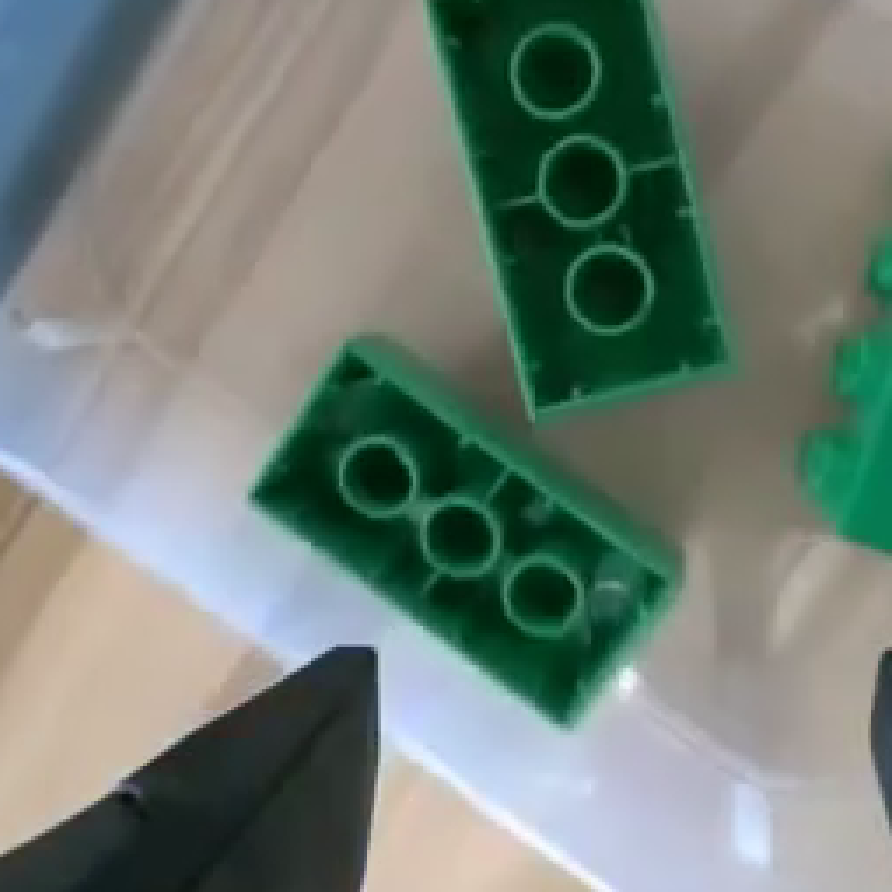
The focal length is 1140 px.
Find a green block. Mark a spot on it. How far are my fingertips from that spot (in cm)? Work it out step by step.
Where the fingertips would meet: pixel (647, 709), depth ≈ 11.0 cm
Green block: pixel (547, 33), depth ≈ 16.2 cm
Forward = object depth − fingertip depth = 16.2 − 11.0 = 5.2 cm
Right of the fingertips ≈ -0.9 cm
Down from the fingertips ≈ -8.7 cm
Total distance = √(forward² + right² + down²) = √(5.2² + (-0.9)² + (-8.7)²) = 10.2 cm
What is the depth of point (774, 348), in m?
0.191
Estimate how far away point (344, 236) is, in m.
0.197
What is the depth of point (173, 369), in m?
0.206
